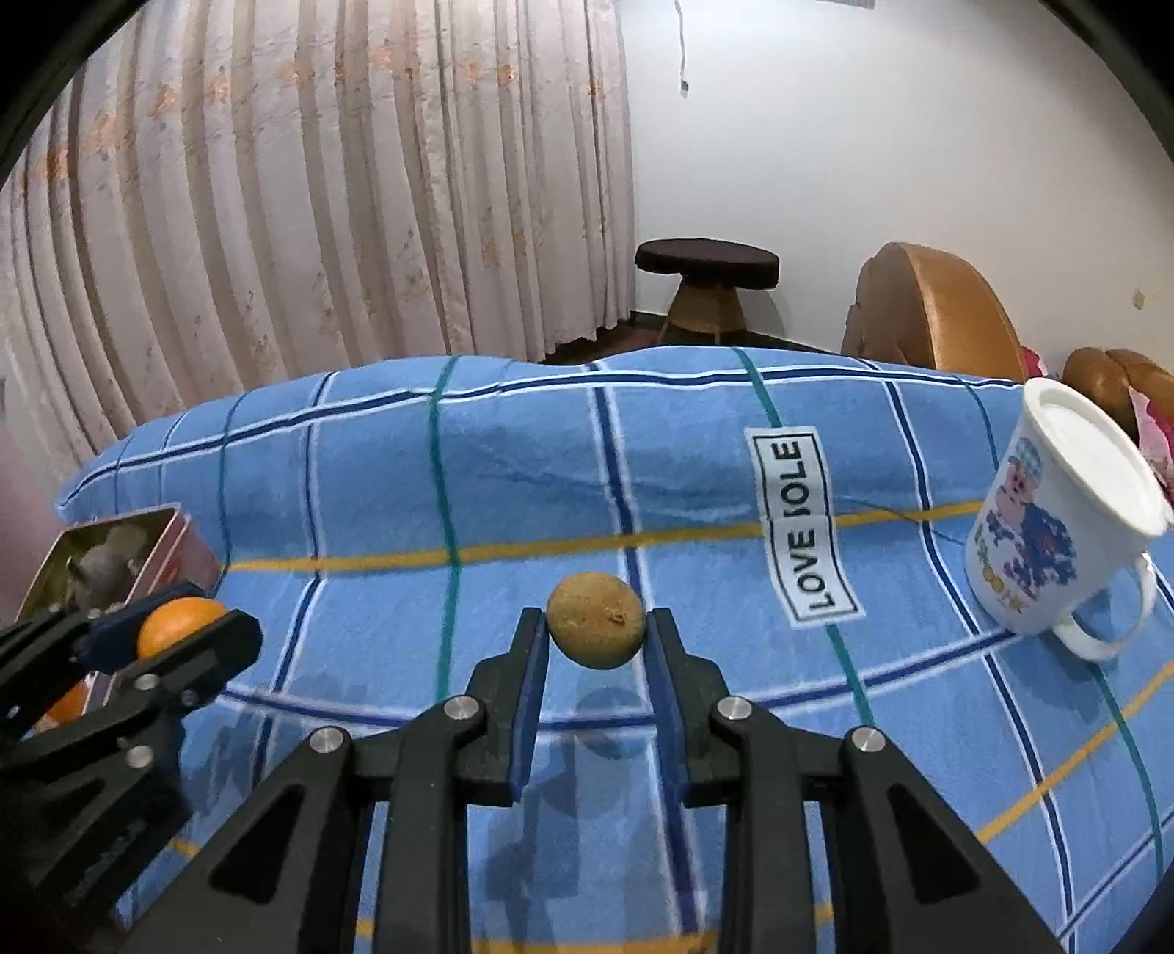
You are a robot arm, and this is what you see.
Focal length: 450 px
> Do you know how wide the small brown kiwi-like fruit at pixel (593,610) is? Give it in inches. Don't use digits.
One inch.
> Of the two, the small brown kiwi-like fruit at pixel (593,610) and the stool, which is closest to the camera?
The small brown kiwi-like fruit.
